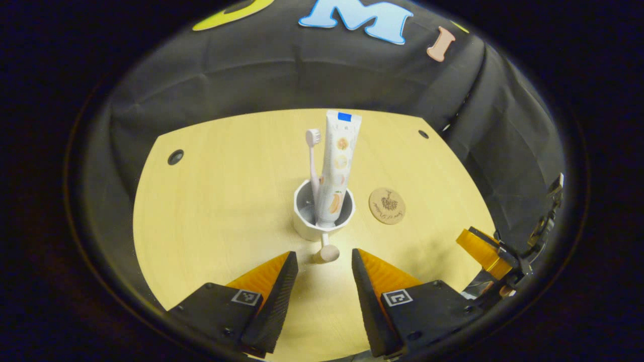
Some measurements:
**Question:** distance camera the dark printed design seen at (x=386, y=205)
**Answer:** I'd estimate 34.7cm.

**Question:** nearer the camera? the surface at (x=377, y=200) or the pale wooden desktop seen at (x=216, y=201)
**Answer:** Should be the pale wooden desktop seen at (x=216, y=201).

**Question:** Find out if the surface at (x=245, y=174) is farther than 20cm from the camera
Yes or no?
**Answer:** yes

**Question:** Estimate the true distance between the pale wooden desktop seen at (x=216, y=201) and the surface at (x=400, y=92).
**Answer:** ~79.8cm

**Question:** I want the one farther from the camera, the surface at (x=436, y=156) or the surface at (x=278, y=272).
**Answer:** The surface at (x=436, y=156) is further.

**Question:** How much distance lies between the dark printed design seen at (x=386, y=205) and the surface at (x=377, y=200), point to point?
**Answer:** About 2.6cm.

